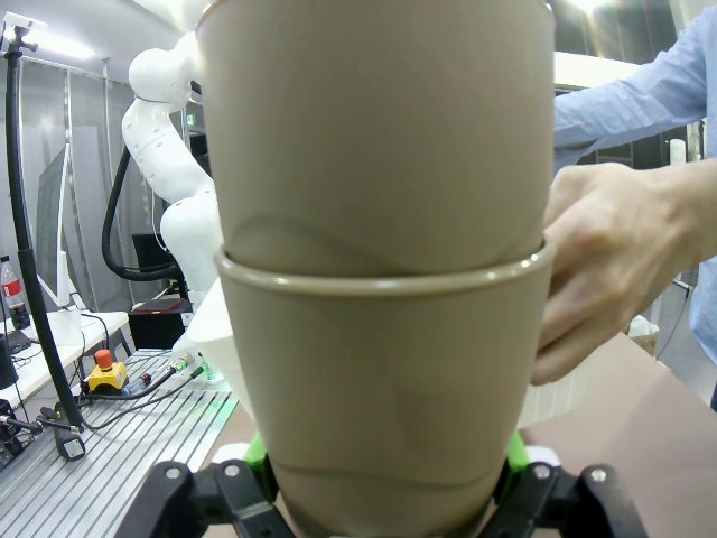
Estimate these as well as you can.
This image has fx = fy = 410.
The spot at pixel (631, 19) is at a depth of 374.9 cm.
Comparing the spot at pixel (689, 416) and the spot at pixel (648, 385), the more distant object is the spot at pixel (648, 385).
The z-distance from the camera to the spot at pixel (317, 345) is 6.8 cm.
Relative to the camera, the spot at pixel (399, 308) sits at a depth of 6.3 cm.
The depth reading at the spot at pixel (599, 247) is 16.0 cm.
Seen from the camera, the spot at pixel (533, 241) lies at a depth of 7.0 cm.
